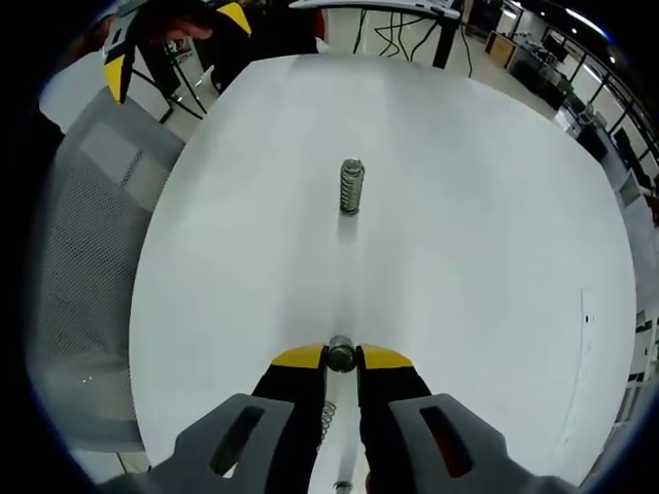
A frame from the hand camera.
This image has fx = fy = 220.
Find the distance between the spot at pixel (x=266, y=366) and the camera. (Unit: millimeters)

141 millimetres

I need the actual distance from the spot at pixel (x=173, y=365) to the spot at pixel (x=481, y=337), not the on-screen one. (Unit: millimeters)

274 millimetres

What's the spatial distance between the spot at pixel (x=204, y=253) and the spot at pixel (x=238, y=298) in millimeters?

56 millimetres

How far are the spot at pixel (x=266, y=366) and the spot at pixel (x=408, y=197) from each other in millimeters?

185 millimetres

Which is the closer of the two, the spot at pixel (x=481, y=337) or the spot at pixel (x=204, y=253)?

the spot at pixel (x=481, y=337)

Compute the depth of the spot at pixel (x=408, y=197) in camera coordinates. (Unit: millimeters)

186 millimetres

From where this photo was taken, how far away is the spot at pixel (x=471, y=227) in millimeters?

176 millimetres

